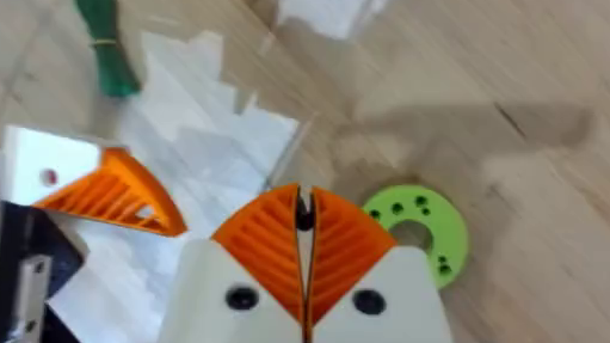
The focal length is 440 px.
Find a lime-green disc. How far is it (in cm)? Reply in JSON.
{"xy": [405, 202], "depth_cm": 34.8}
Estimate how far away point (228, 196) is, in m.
0.40
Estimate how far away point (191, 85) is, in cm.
39.7
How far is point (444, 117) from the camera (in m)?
0.36
